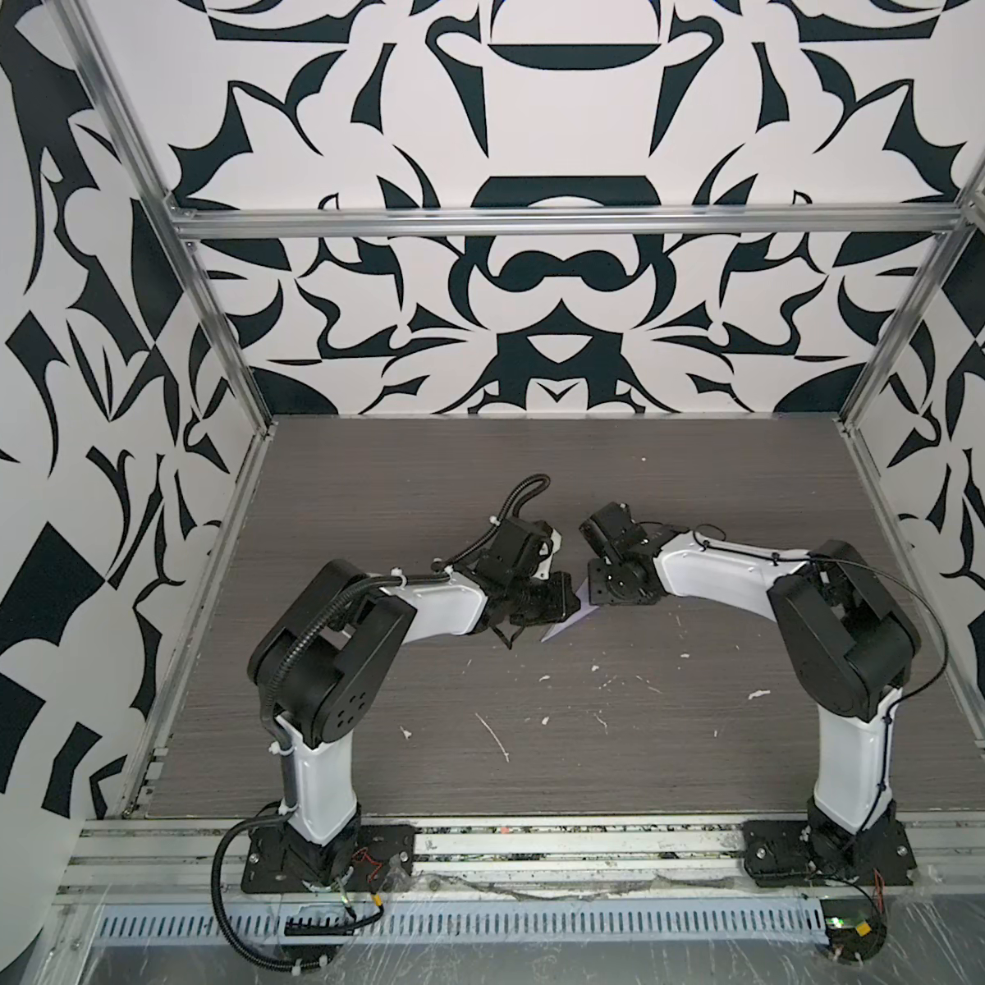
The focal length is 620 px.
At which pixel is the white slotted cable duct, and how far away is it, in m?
(127, 926), 0.710 m
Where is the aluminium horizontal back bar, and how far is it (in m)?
(188, 222), 0.940 m
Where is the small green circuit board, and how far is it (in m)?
(857, 929), 0.716 m
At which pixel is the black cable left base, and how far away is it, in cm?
(279, 807), 58.9 cm
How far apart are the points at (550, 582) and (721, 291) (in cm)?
60.1
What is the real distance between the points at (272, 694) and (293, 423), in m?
0.870
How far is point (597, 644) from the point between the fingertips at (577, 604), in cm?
6.6
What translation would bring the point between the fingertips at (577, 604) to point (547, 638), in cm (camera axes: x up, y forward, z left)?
-4.7, -1.8, 4.7
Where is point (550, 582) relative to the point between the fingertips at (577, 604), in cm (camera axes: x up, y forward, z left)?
4.8, -8.4, 4.4
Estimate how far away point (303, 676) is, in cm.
49.5
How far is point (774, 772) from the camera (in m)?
0.823
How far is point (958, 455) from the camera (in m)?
0.979
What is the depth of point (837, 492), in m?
1.149
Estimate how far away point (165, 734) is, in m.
0.869
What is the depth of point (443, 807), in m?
0.794
